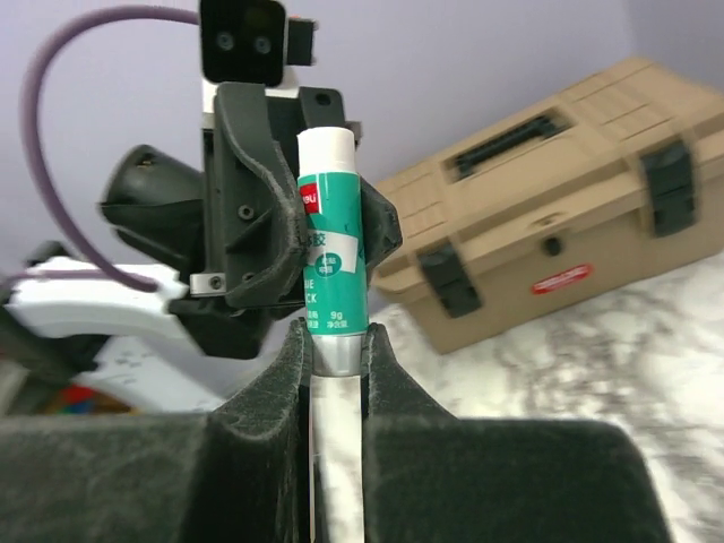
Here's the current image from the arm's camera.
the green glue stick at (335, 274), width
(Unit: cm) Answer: It measures about 1.7 cm.
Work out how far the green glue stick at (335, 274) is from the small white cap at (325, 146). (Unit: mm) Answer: ~37 mm
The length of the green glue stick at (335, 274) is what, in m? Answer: Around 0.073 m, longest side.
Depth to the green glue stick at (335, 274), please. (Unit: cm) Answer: The green glue stick at (335, 274) sits about 12.9 cm away.
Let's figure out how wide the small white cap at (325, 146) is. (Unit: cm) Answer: Close to 1.7 cm.
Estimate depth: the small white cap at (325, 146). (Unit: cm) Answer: It's about 12.9 cm away.
